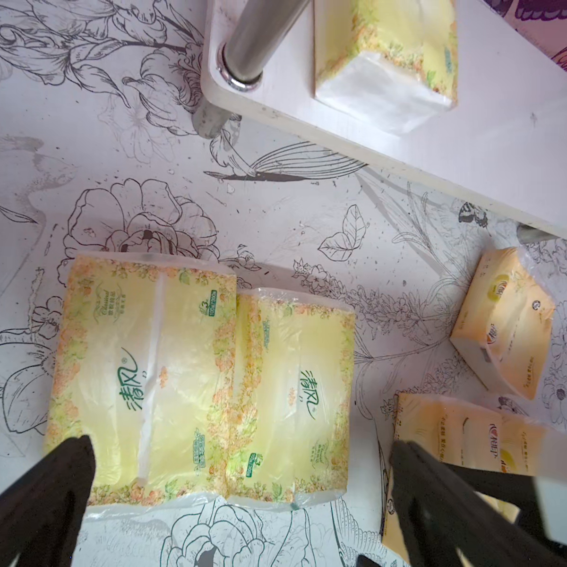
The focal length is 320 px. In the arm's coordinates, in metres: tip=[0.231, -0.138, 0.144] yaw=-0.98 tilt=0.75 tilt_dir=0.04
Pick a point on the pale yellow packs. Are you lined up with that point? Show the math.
Pale yellow packs: at (143, 373)
Where the gripper would land, going straight down: (170, 398)
Offset right in the image ≈ -0.015 m
Offset up in the image ≈ 0.014 m
Image right, in the arm's axes = (cos(yaw), sin(yaw)) = (cos(-0.98), sin(-0.98)) = (0.557, -0.830)
Image up, in the arm's axes = (-sin(yaw), cos(yaw)) = (0.830, 0.557)
Move = offset right × image right + offset up × image up = -0.015 × (0.557, -0.830) + 0.014 × (0.830, 0.557) = (0.003, 0.020) m
Target = tip + move = (0.231, -0.138) + (0.003, 0.020) = (0.234, -0.118) m
Length of the move = √(0.003² + 0.020²) = 0.02022 m
Lined up (within 0.02 m)? 0.02022 ≥ 0.02, so no
